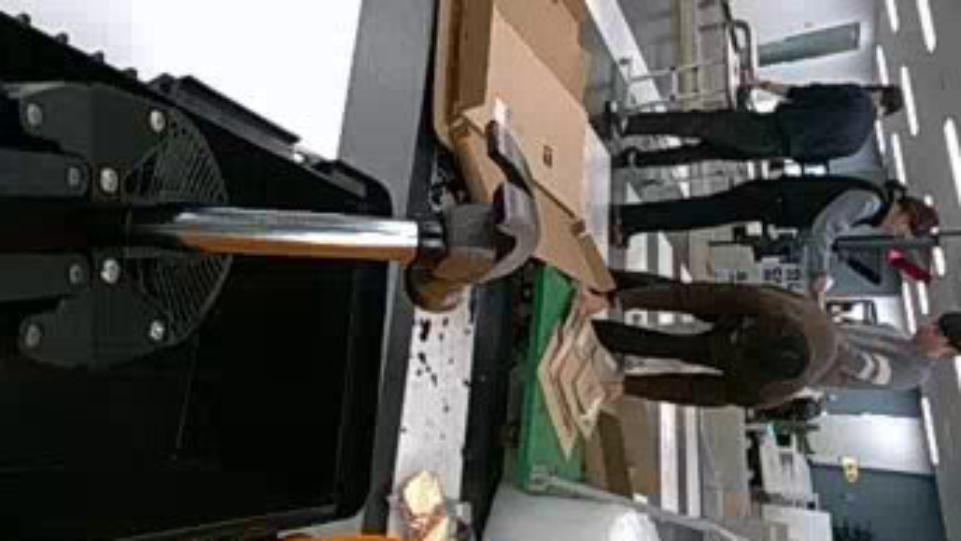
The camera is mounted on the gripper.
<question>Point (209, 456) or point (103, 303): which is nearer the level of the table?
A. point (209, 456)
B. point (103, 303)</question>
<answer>A</answer>
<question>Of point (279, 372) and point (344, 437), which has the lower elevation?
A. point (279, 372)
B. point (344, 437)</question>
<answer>A</answer>
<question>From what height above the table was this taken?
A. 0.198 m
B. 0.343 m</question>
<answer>B</answer>
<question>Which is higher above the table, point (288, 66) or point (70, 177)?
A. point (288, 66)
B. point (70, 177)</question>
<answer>B</answer>
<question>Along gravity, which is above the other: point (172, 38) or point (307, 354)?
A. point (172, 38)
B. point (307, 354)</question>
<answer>B</answer>
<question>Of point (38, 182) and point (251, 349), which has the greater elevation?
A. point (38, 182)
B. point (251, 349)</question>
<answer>A</answer>
